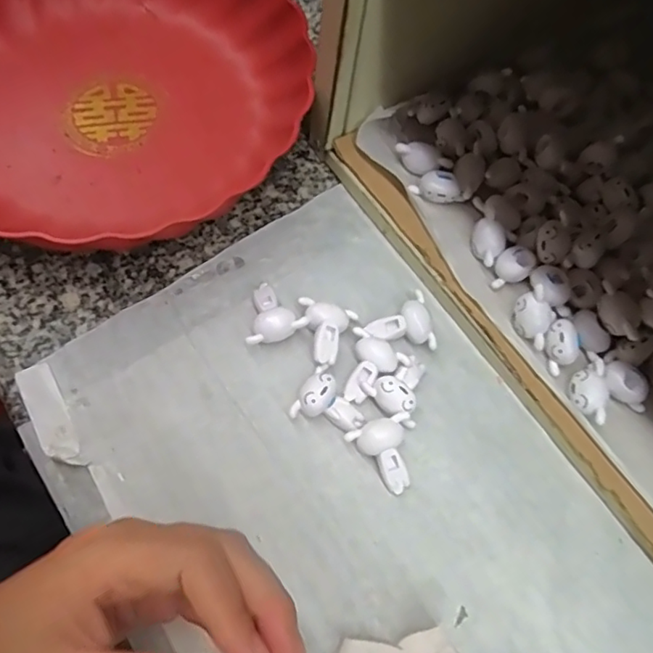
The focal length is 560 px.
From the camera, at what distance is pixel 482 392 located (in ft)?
1.005

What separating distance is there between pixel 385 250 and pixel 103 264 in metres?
0.161

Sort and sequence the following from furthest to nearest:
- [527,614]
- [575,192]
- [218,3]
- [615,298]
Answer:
[218,3] > [575,192] > [615,298] > [527,614]

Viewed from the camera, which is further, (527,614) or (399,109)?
(399,109)

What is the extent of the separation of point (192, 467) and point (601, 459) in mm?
202

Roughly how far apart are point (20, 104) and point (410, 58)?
0.799 feet

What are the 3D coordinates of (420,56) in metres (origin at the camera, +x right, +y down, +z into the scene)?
(0.051, -0.148, 0.307)

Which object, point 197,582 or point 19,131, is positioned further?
point 19,131

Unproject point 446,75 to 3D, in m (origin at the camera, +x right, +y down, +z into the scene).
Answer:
(0.071, -0.149, 0.334)

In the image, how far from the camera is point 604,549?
278 millimetres

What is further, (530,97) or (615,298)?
(530,97)

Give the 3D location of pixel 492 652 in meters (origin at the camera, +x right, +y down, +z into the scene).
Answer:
(0.076, 0.149, 0.256)

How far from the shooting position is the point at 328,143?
0.339m

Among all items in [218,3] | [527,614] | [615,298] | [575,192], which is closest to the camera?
[527,614]

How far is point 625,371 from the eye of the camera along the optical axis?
28.5 centimetres

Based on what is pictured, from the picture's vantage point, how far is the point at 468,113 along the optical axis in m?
0.347

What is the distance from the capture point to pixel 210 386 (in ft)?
0.954

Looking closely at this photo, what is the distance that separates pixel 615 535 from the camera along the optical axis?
0.281 meters

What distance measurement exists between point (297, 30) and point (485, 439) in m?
0.264

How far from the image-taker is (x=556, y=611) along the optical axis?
0.265 meters

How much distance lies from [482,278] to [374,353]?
0.254 feet

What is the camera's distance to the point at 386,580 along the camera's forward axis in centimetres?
26.3

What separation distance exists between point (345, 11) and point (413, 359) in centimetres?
17.2
